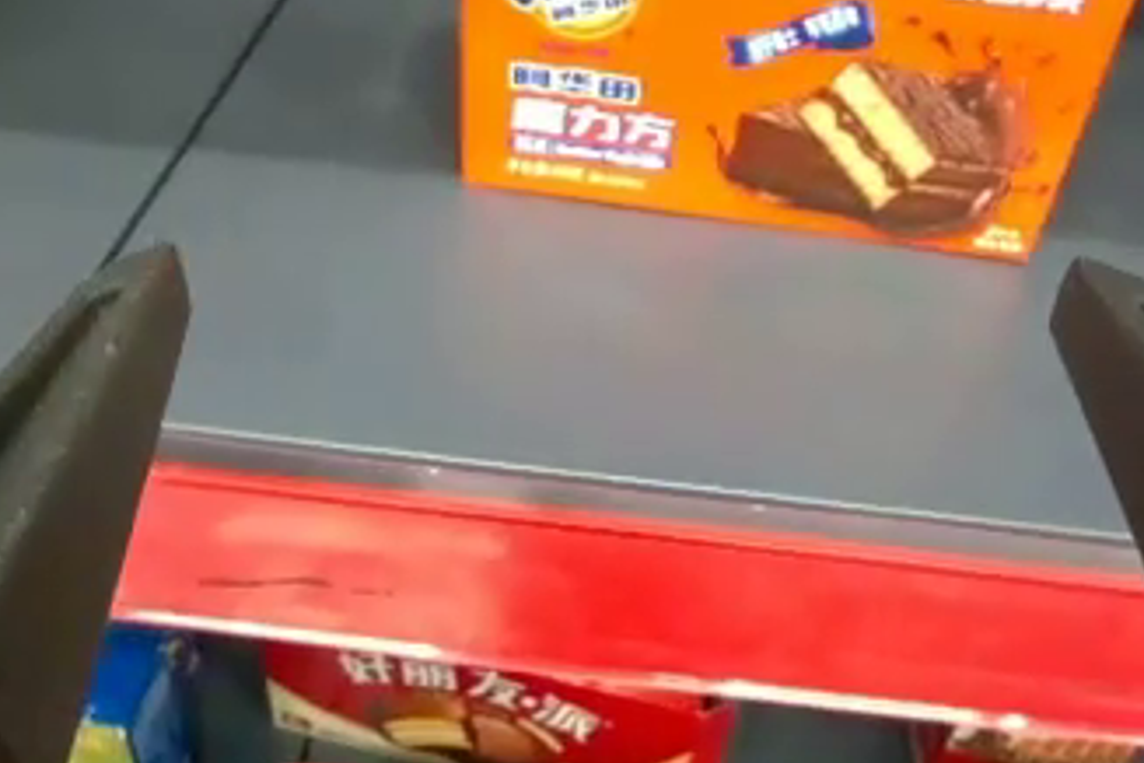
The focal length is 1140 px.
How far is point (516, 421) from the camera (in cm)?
25.4
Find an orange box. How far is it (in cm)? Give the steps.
Pixel: (788, 40)
Opposite edges: (463, 6), (1099, 76)
Size in the image = √((1099 - 463)² + (76 - 6)²) = 640 px
Physical size ≈ 15.5 cm
Depth = focal length × physical size / size in the image = 1140 × 15.5 / 640 = 27.6 cm
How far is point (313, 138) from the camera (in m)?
0.34
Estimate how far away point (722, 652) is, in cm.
25.1
